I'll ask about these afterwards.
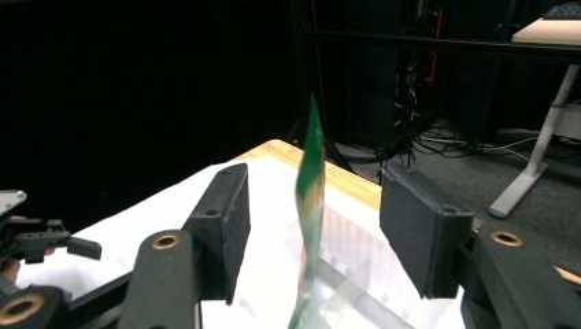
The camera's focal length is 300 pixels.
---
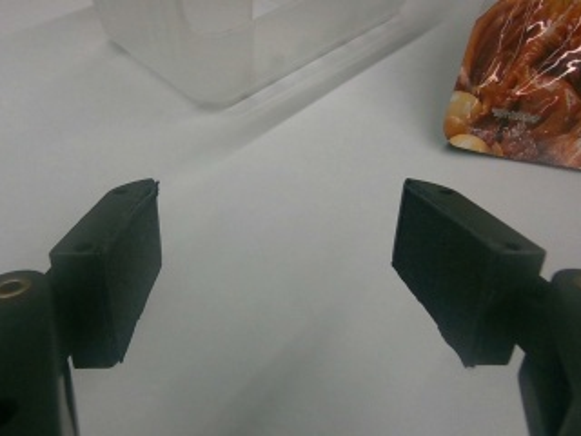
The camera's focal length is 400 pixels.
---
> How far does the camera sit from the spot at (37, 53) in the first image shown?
From the lens, the spot at (37, 53) in the first image shown is about 96.0 cm away.
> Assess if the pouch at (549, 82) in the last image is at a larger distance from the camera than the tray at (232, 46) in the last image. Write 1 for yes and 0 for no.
1
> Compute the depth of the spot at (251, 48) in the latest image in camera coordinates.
The spot at (251, 48) in the latest image is at a depth of 22.1 cm.
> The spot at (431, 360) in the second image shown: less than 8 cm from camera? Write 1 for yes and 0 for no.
0
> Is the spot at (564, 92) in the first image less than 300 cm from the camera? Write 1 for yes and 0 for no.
1
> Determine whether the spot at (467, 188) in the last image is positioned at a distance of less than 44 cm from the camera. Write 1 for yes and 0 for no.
1
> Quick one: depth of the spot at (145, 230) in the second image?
The range from the camera to the spot at (145, 230) in the second image is 9.2 cm.
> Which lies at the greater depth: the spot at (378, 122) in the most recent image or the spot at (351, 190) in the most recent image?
As for the spot at (378, 122) in the most recent image and the spot at (351, 190) in the most recent image, the farther away is the spot at (378, 122) in the most recent image.
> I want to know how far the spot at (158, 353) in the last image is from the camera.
The distance from the camera to the spot at (158, 353) in the last image is 14.7 cm.
